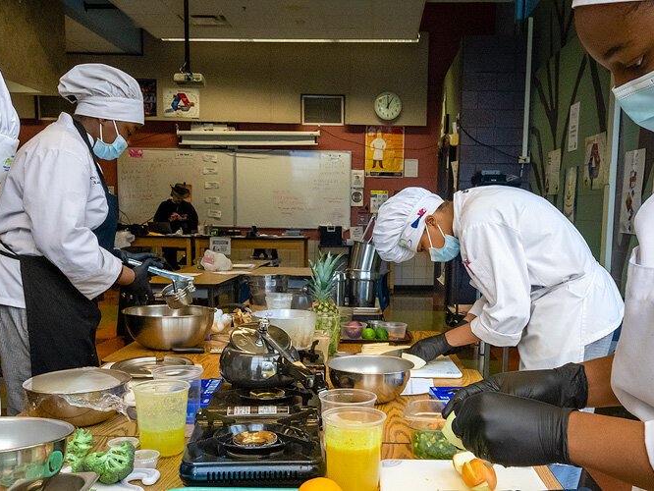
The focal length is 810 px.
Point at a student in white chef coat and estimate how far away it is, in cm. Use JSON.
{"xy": [60, 233], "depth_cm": 213.9}
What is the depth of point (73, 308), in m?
2.260
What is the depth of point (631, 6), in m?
0.938
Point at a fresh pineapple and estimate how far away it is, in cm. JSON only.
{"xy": [327, 300], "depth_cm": 223.2}
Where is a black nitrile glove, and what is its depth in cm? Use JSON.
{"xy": [534, 386], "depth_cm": 128.2}
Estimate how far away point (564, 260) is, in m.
2.054
